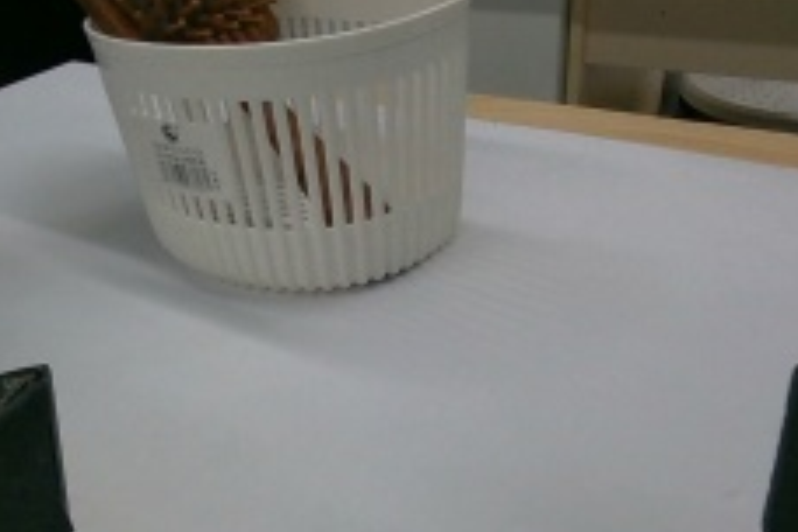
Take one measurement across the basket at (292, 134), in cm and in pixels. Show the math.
Physical size ≈ 13.7 cm
Opposite edges: (138, 181), (463, 83)
Size in the image = √((463 − 138)² + (181 − 83)²) = 339 px
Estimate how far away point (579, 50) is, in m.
1.43
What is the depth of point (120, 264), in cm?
35.1
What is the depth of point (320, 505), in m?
0.22
